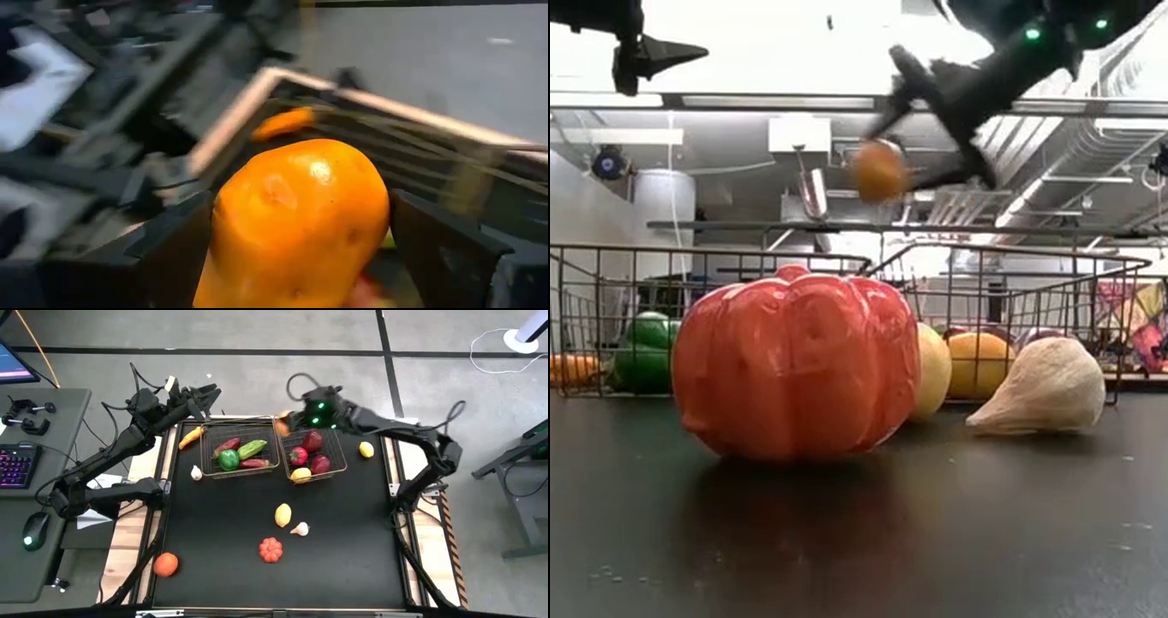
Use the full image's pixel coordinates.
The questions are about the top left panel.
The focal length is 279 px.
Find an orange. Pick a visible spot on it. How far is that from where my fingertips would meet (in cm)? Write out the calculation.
Where the fingertips would meet: pixel (307, 202), depth ≈ 10.9 cm
Orange: pixel (296, 224), depth ≈ 8.6 cm
Forward = object depth − fingertip depth = 8.6 − 10.9 = -2.3 cm
Right of the fingertips ≈ -0.6 cm
Down from the fingertips ≈ 0.3 cm
Total distance = √(forward² + right² + down²) = √((-2.3)² + (-0.6)² + 0.3²) = 2.4 cm
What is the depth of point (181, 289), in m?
0.075
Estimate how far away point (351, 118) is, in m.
0.456
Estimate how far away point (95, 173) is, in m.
0.473
